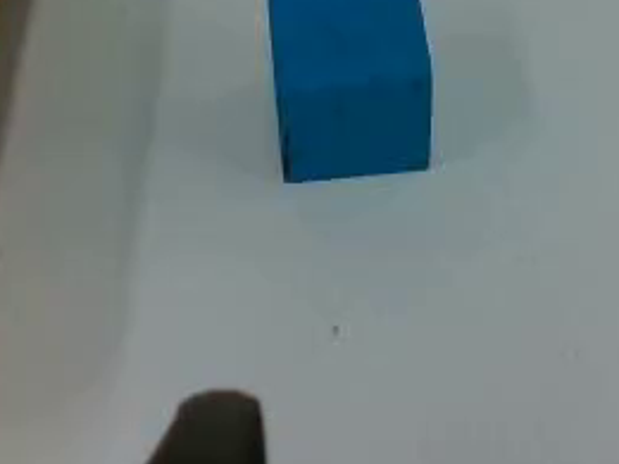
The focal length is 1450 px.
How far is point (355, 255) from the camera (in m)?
0.464
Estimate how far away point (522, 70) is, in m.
0.512
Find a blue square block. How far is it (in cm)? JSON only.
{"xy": [348, 29], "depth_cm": 45.8}
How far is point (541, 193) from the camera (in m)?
0.478
